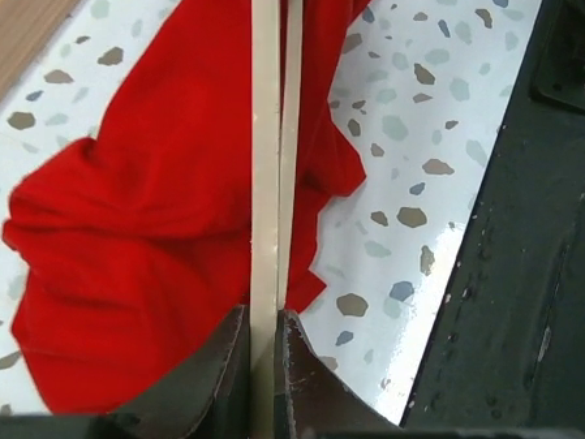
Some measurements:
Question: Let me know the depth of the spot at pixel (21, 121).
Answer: About 353 millimetres from the camera.

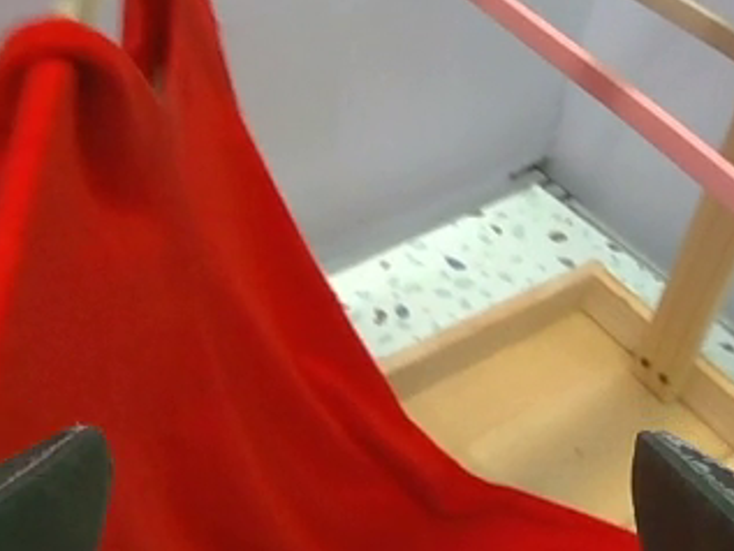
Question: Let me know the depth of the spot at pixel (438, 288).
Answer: About 865 millimetres from the camera.

